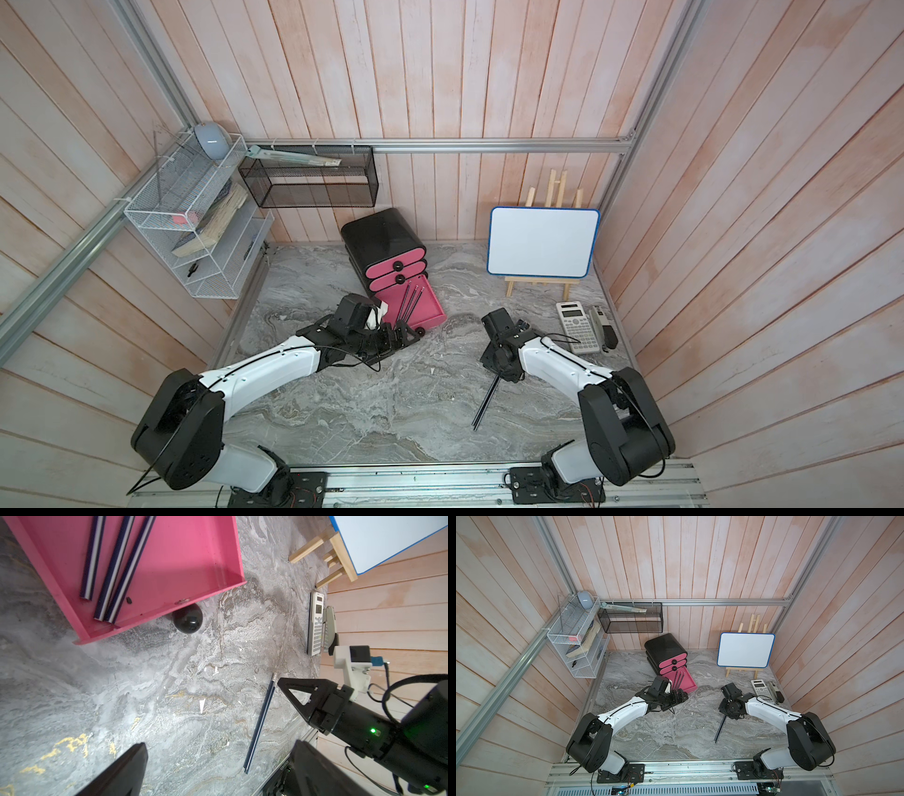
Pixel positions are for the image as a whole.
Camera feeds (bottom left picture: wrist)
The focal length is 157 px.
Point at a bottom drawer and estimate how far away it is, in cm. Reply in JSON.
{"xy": [169, 564], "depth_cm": 15.4}
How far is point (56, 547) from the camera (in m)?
0.106
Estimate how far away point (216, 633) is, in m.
0.217
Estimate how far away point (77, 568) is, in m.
0.113
